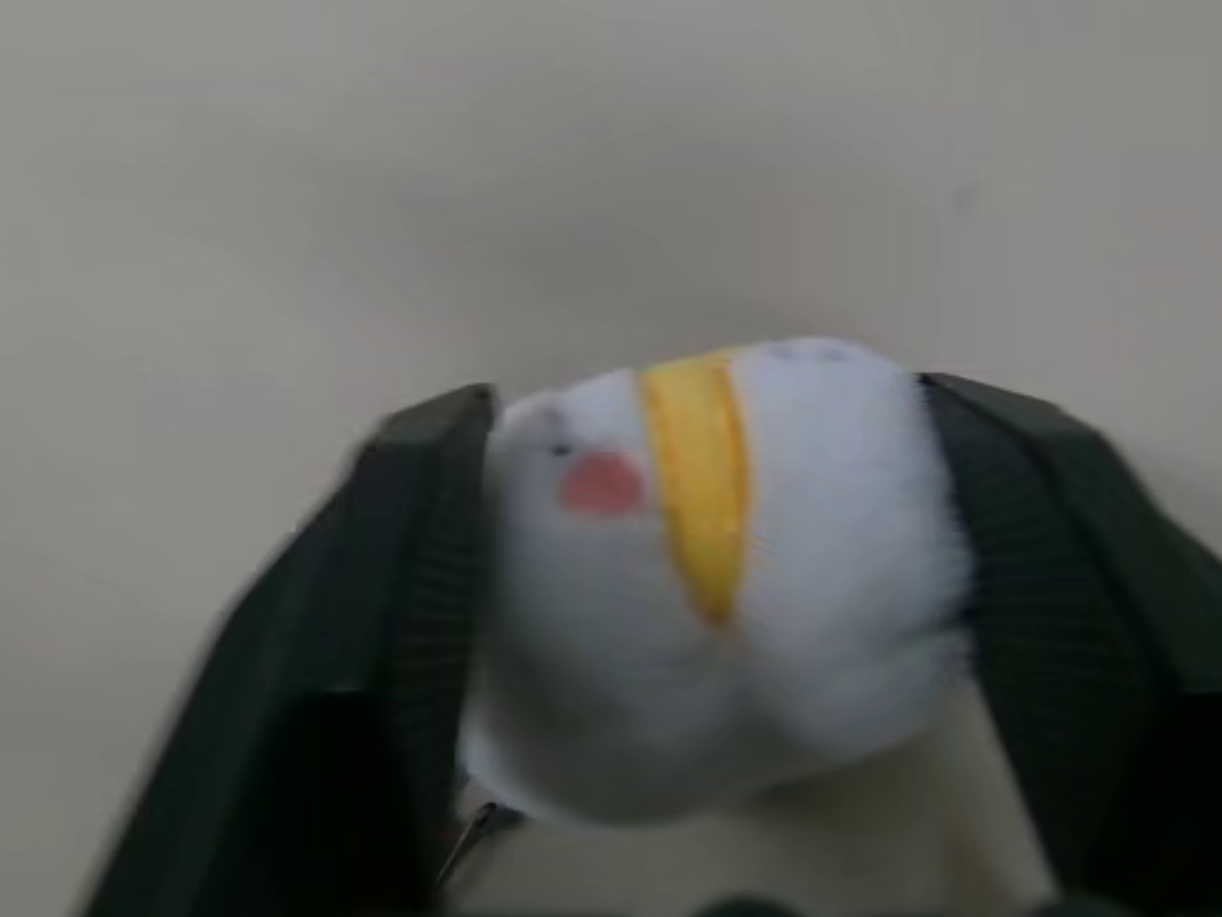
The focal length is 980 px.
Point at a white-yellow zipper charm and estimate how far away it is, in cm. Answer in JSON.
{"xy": [714, 570], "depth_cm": 8.2}
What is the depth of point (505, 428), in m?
0.092
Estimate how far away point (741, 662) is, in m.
0.081
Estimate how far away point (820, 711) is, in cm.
8.2
